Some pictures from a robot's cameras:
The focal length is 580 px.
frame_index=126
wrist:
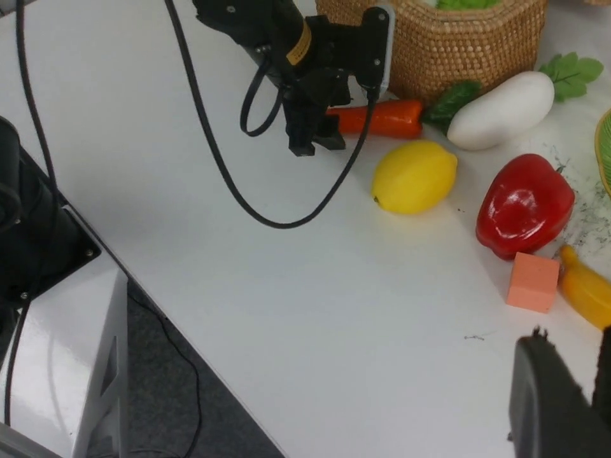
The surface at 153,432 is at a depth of 130.0cm.
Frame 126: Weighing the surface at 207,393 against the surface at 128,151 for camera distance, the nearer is the surface at 128,151.
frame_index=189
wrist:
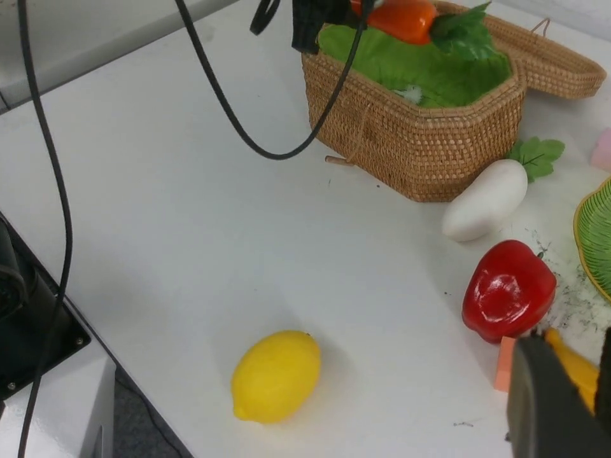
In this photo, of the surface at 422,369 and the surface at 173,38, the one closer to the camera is the surface at 422,369.
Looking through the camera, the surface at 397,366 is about 53.4cm away.
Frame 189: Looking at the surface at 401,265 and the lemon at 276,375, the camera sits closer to the lemon at 276,375.
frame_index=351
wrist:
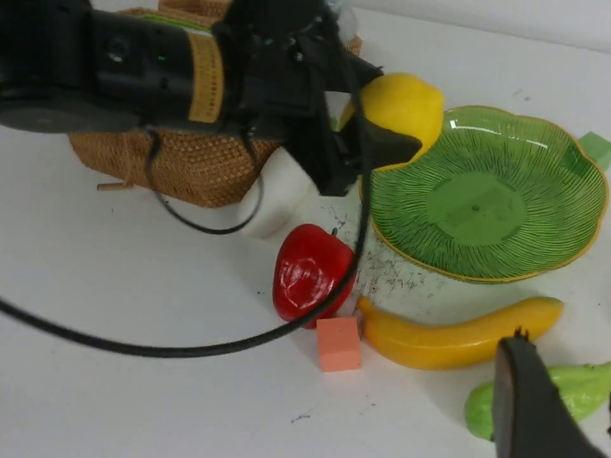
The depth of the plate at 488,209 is 61.2cm.
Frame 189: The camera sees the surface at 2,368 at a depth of 56.8cm.
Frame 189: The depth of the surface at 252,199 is 72.0cm.
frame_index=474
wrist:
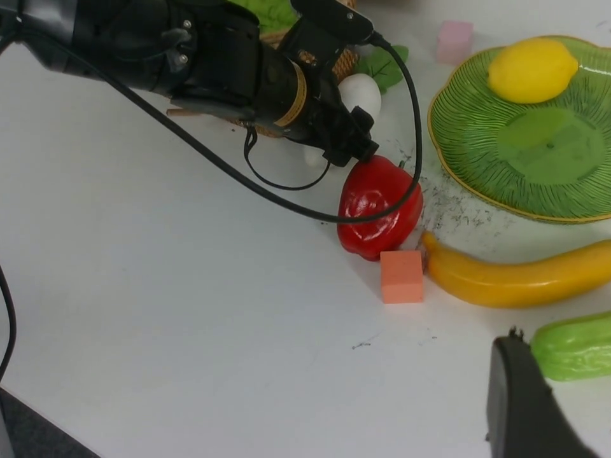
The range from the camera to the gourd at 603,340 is 41.3cm.
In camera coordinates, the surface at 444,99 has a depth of 60.7cm.
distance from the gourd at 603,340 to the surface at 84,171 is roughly 56.4cm
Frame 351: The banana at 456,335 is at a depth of 48.6cm.
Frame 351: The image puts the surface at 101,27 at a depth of 29.5cm.
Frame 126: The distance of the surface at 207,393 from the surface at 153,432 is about 13.8cm.
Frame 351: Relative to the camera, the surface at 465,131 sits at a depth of 66.1cm.
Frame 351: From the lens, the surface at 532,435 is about 7.7cm away.
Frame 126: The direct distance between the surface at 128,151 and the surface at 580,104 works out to 51.7cm.
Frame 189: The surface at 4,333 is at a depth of 54.7cm.
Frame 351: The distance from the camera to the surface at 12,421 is 53.1cm.
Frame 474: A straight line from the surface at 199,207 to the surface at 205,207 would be 0.6cm long.
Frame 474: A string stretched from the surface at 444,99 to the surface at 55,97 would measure 49.6cm.
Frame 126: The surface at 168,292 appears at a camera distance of 56.9cm.
